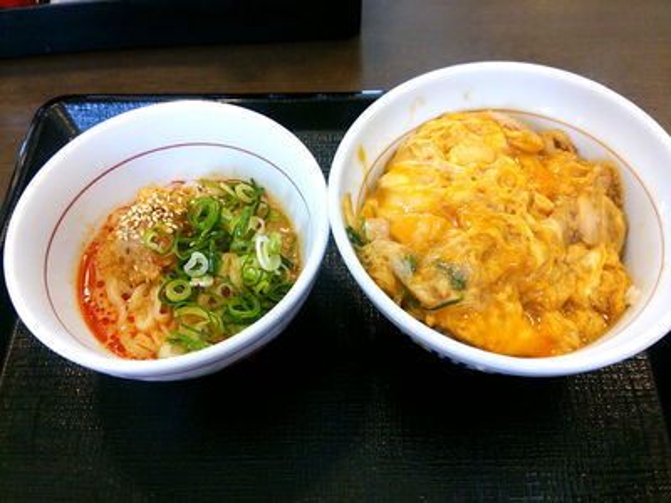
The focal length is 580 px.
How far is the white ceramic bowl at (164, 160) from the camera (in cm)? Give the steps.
Edges: (6, 239), (329, 239)
Actual span ≈ 16.1 cm
Span in the image = 329 - 6 = 323 px
Distance from the camera = focal length * actual span / span in the image = 580 * 16.1 / 323 = 28.9 cm
